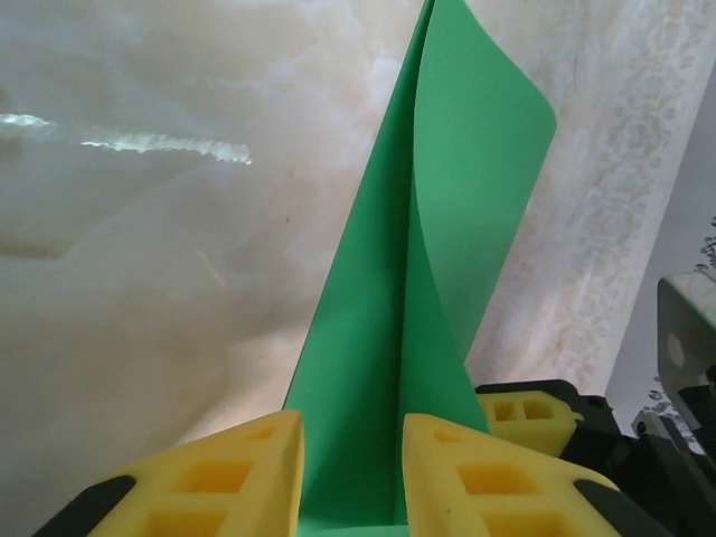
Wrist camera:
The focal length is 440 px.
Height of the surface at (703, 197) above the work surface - 2.2 cm
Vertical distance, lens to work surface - 7.4 cm
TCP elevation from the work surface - 2.5 cm
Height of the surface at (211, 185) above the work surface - 0.0 cm
